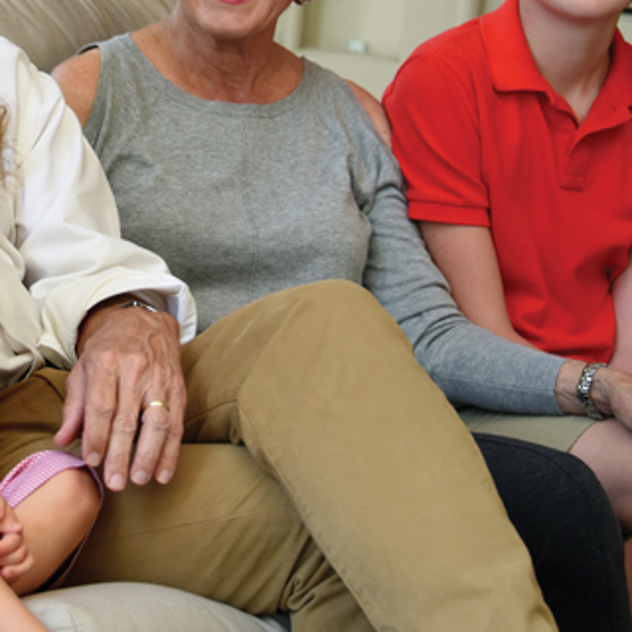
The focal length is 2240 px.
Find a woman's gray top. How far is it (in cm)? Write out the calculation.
Position in the image: (291, 214)
Edge pixels: (97, 87), (555, 399)
Span in the image = sqrt((555 - 97)**2 + (399 - 87)**2) = 554 px
Actual span ~ 49.2 cm
Distance = focal length * actual span / span in the image = 2240 * 49.2 / 554 = 198.9 cm
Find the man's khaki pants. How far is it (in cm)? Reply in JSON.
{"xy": [322, 500], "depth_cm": 160.1}
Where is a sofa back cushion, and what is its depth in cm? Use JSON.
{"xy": [44, 4], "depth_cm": 227.3}
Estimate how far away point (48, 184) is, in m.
1.876
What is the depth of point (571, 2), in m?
1.979
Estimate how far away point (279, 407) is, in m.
1.653
